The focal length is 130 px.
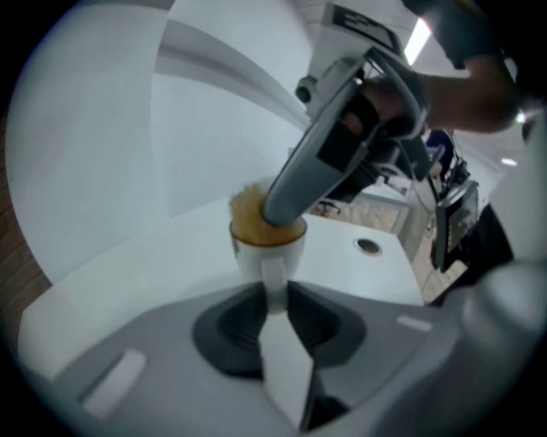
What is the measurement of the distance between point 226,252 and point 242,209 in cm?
17.6

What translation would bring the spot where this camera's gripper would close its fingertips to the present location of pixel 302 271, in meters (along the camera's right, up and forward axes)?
(0.038, -0.037, 0.094)

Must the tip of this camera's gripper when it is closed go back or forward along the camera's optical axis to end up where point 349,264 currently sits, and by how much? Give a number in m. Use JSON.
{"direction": "forward", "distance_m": 0.102}

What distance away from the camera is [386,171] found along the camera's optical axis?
88 millimetres

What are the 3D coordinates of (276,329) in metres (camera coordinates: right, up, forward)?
(0.002, -0.131, 0.122)

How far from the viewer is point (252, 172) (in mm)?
943

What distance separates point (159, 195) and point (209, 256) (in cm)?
28.3

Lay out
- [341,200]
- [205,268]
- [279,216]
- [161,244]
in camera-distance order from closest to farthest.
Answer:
[279,216] → [341,200] → [205,268] → [161,244]

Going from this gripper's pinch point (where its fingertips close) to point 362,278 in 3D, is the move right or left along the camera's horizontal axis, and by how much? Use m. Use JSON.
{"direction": "right", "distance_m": 0.141}

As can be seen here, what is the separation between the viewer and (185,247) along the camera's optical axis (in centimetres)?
23.4

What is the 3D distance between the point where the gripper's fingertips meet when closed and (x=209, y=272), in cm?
13.9

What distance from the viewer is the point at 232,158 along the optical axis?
2.423 feet

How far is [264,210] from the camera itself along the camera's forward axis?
8.8 cm

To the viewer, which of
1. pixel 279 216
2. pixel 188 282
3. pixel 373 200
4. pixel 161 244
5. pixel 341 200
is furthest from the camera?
pixel 373 200

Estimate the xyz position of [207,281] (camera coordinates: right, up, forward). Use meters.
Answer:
(-0.101, -0.096, 0.171)

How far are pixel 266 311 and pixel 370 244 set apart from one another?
0.938 ft

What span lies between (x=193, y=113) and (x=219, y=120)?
15.6 centimetres

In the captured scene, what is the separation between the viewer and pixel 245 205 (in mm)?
87

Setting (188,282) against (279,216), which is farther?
(188,282)

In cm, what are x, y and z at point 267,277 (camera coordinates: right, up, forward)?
(-0.6, -5.0, 10.0)

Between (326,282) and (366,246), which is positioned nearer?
(326,282)

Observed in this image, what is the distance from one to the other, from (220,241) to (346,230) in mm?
311

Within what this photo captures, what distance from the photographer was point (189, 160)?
1.652 ft

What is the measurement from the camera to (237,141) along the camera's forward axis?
72.4 cm

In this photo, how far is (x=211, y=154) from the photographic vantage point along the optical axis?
0.599m

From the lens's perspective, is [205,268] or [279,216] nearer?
[279,216]

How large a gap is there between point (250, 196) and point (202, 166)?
0.643 m
